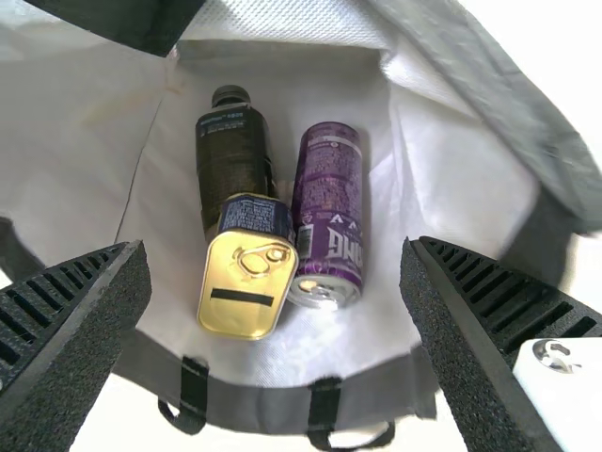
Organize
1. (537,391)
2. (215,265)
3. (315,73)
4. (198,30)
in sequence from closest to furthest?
(537,391) → (198,30) → (215,265) → (315,73)

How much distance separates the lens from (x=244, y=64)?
1.396ft

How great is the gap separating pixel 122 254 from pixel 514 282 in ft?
0.33

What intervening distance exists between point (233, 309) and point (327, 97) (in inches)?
9.76

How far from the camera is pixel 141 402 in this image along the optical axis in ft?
0.91

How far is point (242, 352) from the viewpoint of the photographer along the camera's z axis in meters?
0.28

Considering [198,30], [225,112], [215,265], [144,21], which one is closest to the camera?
[144,21]

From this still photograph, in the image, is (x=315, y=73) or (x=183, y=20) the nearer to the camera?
(x=183, y=20)

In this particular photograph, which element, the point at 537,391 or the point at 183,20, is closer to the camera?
the point at 537,391

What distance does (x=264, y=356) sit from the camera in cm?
28.1

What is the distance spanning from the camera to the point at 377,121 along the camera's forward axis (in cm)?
37.0

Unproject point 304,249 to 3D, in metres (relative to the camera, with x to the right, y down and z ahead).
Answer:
(0.002, 0.017, 0.269)

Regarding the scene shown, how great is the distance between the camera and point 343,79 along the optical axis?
1.320 ft

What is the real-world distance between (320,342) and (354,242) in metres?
0.08

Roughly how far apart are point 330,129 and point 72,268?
25.4cm

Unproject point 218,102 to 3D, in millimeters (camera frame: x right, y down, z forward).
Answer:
(-80, -118, 354)

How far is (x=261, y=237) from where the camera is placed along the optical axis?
0.23 m

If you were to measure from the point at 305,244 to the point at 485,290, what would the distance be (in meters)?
0.19

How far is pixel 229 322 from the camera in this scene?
0.27m

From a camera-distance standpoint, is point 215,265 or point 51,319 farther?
point 215,265

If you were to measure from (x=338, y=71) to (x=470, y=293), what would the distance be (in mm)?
373

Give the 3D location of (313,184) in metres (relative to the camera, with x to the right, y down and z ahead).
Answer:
(0.010, -0.032, 0.292)

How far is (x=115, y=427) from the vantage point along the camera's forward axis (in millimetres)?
271
